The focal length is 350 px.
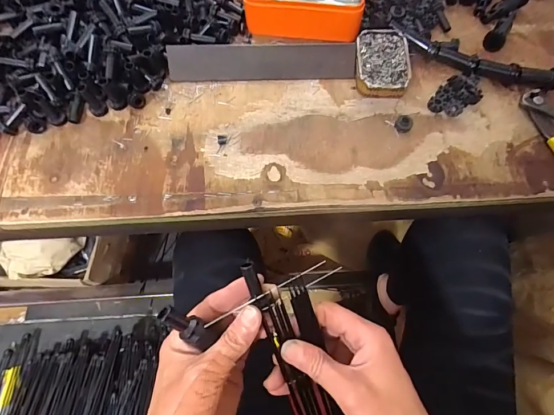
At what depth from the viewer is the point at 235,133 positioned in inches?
15.44

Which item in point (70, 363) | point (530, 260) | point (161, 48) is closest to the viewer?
point (161, 48)

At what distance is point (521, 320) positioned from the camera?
0.455 metres

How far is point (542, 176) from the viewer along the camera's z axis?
0.350 meters

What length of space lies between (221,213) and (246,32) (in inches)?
9.61

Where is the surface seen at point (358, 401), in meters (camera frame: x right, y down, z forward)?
(0.056, 0.133, 0.235)

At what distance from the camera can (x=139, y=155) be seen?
385 millimetres

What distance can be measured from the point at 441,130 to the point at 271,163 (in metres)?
0.198

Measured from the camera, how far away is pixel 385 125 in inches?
15.31

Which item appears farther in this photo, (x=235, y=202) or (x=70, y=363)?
(x=70, y=363)

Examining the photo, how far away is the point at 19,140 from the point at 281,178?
0.938ft

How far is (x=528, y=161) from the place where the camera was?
0.357 meters

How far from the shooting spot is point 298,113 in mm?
400

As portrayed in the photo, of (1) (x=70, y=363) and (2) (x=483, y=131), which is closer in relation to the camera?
(2) (x=483, y=131)

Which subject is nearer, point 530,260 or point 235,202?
point 235,202

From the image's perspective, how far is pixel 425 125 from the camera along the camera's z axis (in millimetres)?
386

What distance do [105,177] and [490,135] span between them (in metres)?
0.423

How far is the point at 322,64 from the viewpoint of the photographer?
40.9 centimetres

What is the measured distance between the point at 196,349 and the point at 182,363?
0.042 feet

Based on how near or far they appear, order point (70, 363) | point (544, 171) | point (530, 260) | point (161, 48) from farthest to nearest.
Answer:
point (70, 363) → point (530, 260) → point (161, 48) → point (544, 171)

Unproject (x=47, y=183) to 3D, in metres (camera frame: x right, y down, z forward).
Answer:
(-0.234, -0.025, 0.375)

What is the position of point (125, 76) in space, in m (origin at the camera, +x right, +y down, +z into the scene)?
(-0.167, -0.146, 0.399)

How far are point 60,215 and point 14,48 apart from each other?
0.214 metres
